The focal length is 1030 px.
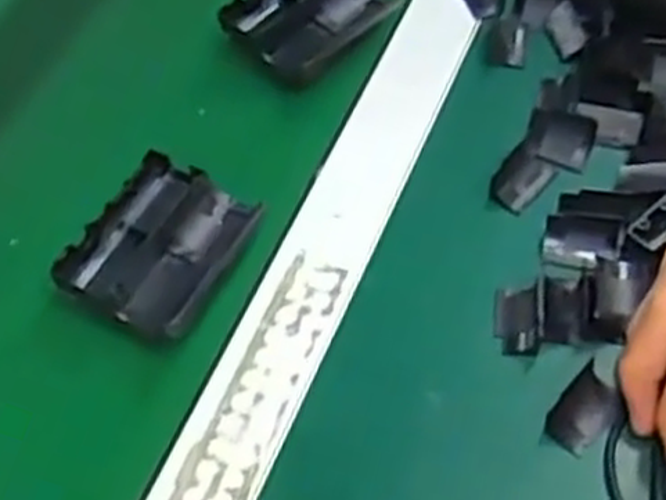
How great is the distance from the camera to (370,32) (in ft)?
1.785

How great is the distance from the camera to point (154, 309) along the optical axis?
18.04 inches

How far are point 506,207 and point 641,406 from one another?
0.376 feet

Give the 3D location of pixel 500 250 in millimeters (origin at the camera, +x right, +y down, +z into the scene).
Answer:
(78, -1, 475)

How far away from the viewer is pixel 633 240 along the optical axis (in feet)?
1.463

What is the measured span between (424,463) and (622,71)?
21.0cm

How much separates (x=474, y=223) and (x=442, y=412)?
90mm

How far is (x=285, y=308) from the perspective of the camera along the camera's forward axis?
45.8 cm

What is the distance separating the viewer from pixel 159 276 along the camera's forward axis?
46.7cm

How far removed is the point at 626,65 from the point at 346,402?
0.685 feet

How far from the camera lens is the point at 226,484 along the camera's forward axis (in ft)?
1.372

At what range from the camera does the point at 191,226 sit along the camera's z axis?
0.479 meters

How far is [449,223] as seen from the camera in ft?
1.560

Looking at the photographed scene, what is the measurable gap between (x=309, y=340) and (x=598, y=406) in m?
0.124

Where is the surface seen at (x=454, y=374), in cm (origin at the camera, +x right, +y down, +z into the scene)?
(5.8, 5.8, 48.9)

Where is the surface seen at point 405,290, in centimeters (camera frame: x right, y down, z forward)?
(3.4, 1.8, 48.3)

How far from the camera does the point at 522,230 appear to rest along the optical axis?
1.554 ft
